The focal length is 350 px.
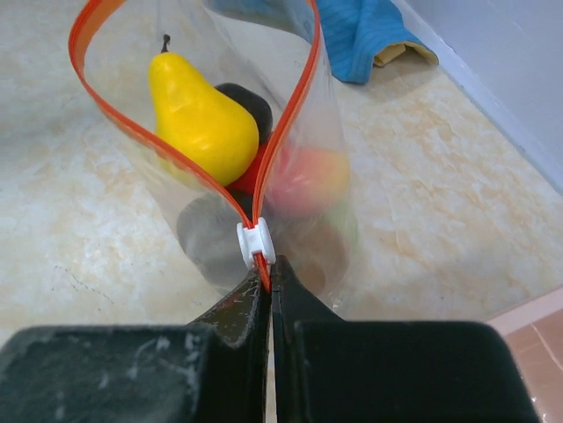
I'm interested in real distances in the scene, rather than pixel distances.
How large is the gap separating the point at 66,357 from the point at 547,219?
53.5cm

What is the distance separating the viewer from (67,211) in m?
0.353

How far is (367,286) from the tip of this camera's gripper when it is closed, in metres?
0.237

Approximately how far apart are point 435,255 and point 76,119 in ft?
1.462

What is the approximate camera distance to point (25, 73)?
1.388ft

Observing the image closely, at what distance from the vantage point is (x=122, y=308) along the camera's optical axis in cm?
31.9

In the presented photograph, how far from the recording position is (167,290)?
332mm

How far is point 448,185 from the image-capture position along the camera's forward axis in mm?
433

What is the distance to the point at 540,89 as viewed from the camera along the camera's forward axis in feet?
1.508

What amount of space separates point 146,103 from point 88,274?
8.66 inches

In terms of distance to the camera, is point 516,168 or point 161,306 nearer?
point 161,306

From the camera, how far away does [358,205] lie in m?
0.402

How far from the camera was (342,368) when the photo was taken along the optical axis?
31mm

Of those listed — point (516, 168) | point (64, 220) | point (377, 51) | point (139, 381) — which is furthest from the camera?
point (516, 168)

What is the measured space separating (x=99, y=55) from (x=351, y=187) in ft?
1.219

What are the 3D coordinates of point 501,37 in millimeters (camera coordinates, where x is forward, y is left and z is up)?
(478, -309, 248)

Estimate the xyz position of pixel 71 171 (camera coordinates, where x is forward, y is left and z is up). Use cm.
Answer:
(37.3, 22.9, 4.7)

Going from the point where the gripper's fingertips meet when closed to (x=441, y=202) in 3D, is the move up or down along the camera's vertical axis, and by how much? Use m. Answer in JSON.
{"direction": "up", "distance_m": 0.035}

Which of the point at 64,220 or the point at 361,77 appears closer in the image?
the point at 64,220

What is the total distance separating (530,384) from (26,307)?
0.480 meters

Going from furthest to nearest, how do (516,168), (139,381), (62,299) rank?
(516,168) → (62,299) → (139,381)

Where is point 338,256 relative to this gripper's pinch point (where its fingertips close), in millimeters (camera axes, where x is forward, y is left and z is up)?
(212, -63, -24)

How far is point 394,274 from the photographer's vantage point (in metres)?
0.370

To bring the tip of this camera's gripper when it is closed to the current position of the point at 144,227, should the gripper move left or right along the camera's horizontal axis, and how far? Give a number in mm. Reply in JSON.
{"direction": "left", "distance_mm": 138}

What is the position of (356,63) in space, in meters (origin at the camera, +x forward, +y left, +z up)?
(0.452, -0.099, 0.199)

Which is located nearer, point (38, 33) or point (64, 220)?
point (64, 220)

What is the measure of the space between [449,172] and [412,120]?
90 mm
